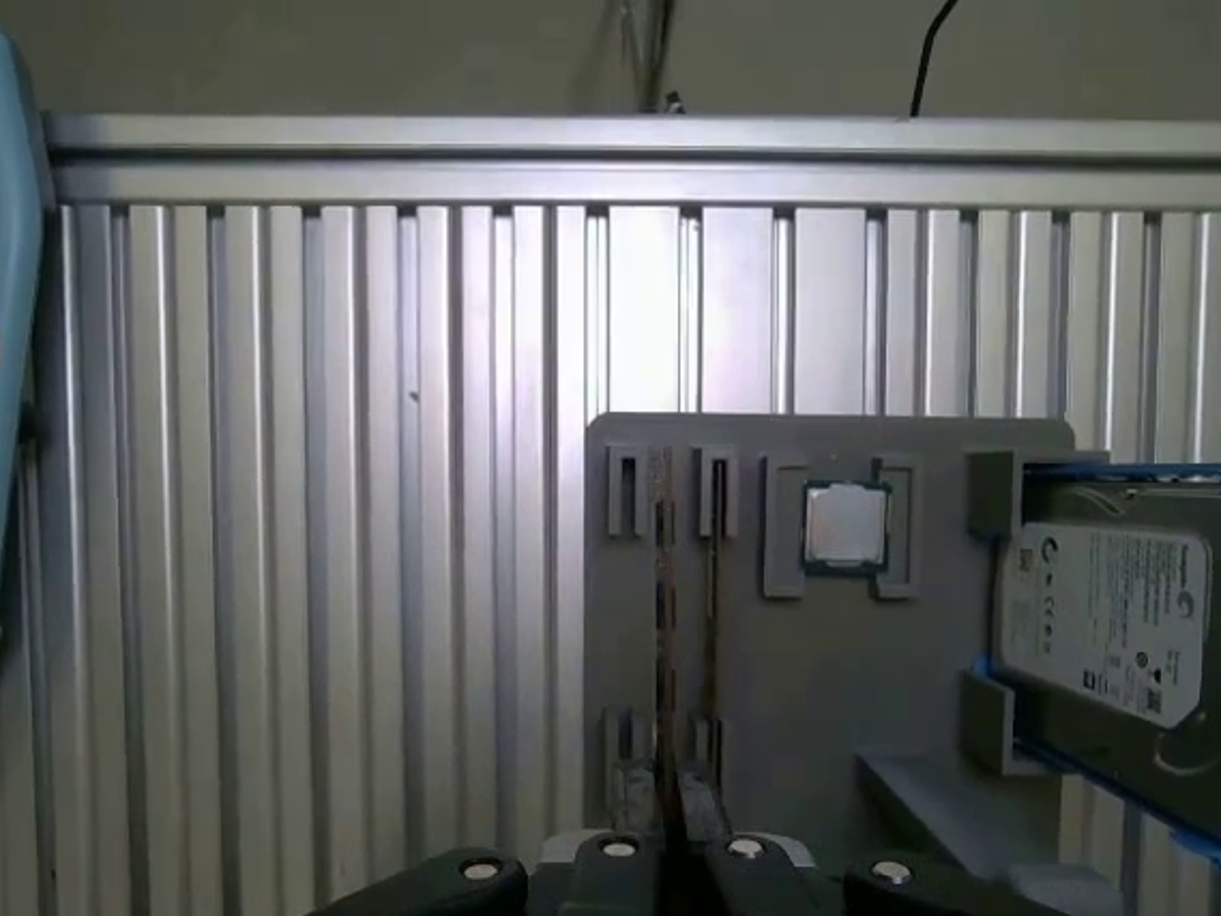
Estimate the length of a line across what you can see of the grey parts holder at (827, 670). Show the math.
Physical size ≈ 18.7 cm
Edge pixels: (821, 856), (830, 417)
Apparent size = √((830 − 821)² + (856 − 417)²) = 439 px
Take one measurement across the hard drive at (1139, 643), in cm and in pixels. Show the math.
Physical size ≈ 9.9 cm
Edge pixels: (1139, 481), (1139, 796)
Apparent size = 796 − 481 = 315 px
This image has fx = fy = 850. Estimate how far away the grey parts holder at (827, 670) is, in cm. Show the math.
Depth = focal length × physical size / apparent size = 850 × 18.7 / 439 = 36.2 cm
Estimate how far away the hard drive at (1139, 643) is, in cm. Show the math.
Depth = focal length × physical size / apparent size = 850 × 9.9 / 315 = 26.7 cm
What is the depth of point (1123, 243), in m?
0.36
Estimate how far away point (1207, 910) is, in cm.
37.4
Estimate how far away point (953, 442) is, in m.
0.35
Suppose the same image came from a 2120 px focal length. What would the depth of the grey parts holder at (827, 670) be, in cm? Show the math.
Depth = focal length × physical size / apparent size = 2120 × 18.7 / 439 = 90.3 cm
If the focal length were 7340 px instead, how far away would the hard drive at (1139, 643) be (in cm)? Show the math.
Depth = focal length × physical size / apparent size = 7340 × 9.9 / 315 = 230.7 cm
